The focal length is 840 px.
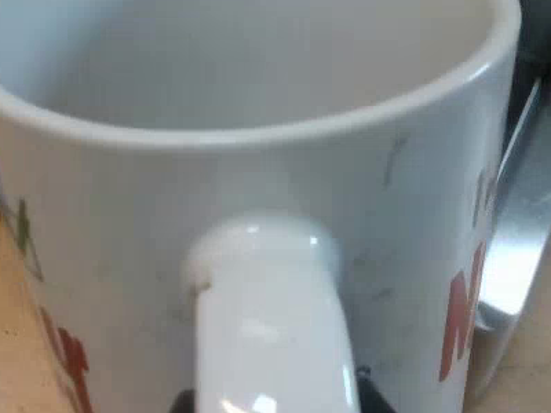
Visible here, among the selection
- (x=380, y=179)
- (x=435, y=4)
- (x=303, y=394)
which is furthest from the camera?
(x=435, y=4)

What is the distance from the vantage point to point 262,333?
0.087 meters

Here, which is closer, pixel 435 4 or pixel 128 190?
pixel 128 190

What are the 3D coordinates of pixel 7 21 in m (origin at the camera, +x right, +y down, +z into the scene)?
(-0.043, -0.030, 0.136)

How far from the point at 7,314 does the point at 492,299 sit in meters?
0.180

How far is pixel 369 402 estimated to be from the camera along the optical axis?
0.092 m

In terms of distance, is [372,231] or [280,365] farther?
[372,231]

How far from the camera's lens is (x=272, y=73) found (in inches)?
6.48

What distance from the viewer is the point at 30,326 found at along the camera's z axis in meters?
0.319

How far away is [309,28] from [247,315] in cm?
8.4

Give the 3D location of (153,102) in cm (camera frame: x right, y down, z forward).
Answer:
(-2.4, -2.0, 16.5)

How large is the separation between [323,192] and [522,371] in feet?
0.784

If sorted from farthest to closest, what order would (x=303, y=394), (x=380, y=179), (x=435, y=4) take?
(x=435, y=4)
(x=380, y=179)
(x=303, y=394)

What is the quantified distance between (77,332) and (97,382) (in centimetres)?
1.0

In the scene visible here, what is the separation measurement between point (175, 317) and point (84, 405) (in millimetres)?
36

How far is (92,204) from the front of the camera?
103mm

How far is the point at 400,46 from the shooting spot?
14.9cm

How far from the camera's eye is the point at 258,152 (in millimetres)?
96

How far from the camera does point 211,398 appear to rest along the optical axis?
8.1 cm

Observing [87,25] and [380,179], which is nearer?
[380,179]

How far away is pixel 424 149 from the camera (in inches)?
4.33

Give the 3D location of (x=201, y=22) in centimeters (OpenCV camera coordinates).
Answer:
(-1.4, -3.5, 16.2)

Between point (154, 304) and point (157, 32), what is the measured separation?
6.8 cm
